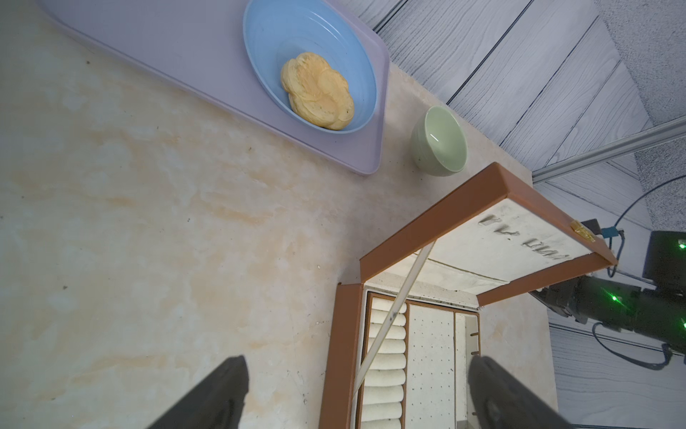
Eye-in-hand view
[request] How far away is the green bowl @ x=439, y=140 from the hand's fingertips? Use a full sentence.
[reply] The straight-line distance between the gripper tips and the green bowl @ x=439, y=140 is 44.1 centimeters.
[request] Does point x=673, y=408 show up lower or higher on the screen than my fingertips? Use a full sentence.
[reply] In the image, point x=673, y=408 appears lower than the fingertips.
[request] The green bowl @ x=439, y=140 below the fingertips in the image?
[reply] No.
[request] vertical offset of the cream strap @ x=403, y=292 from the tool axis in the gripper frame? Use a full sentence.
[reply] The up/down offset of the cream strap @ x=403, y=292 from the tool axis, in gripper coordinates, is 5.7 centimeters down.
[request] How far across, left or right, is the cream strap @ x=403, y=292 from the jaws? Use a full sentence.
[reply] Compared with the fingertips, the cream strap @ x=403, y=292 sits off to the side by 4.8 centimeters to the right.
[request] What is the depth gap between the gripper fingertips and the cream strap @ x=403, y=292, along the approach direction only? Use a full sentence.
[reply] To be level with the cream strap @ x=403, y=292, the gripper must still advance 10.0 centimeters.
